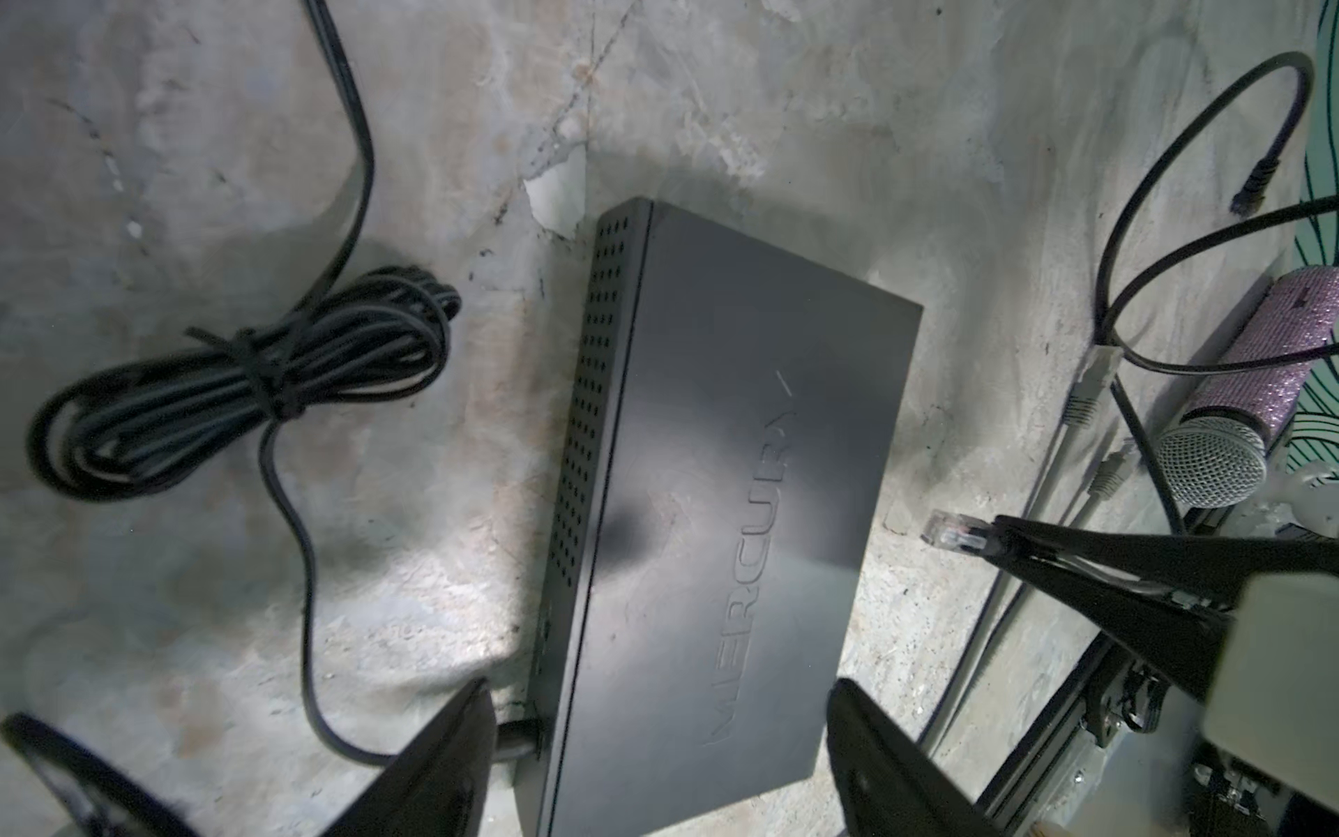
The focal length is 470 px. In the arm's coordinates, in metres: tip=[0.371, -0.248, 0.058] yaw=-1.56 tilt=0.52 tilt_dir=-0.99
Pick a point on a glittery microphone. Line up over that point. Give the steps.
Glittery microphone: pixel (1211, 451)
Where the gripper would land: (610, 630)
Error right in the image ≈ 0.398 m
Error up in the image ≈ 0.000 m
Image right, in the arm's axes = (cos(yaw), sin(yaw)) = (cos(-1.56), sin(-1.56)) = (0.011, -1.000)
Image up, in the arm's axes = (-sin(yaw), cos(yaw)) = (1.000, 0.011)
Move = error right × image right + error up × image up = 0.398 × (0.011, -1.000) + 0.000 × (1.000, 0.011) = (0.004, -0.398) m
Goal = tip + move = (0.371, -0.248) + (0.004, -0.398) = (0.375, -0.646) m
Length of the move = √(0.004² + (-0.398)²) = 0.398 m
Lined up already (within 0.02 m)? 0.398 ≥ 0.02, so no
